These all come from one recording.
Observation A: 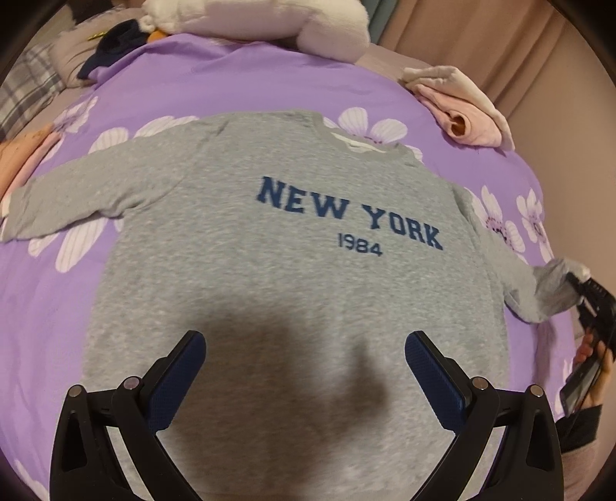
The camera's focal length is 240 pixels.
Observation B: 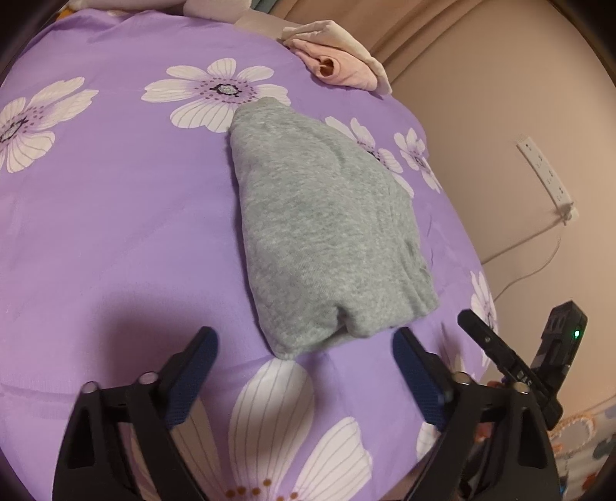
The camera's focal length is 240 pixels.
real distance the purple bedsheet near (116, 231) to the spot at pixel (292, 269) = 12.3 cm.
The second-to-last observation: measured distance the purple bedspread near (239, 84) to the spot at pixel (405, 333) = 44.5 cm.
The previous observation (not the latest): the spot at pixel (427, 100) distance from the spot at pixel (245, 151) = 43.6 cm.
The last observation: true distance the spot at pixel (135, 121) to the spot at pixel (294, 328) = 25.7 cm.
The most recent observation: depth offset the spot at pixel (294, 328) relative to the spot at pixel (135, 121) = -3.2 cm.
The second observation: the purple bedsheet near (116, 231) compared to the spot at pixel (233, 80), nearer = The purple bedsheet near (116, 231).
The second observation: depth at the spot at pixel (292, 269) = 13.6 cm.
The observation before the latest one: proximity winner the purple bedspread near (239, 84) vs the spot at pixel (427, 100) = The purple bedspread near (239, 84).
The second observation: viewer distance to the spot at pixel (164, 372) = 7.0 cm.
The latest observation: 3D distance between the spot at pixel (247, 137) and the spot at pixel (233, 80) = 23.3 cm.
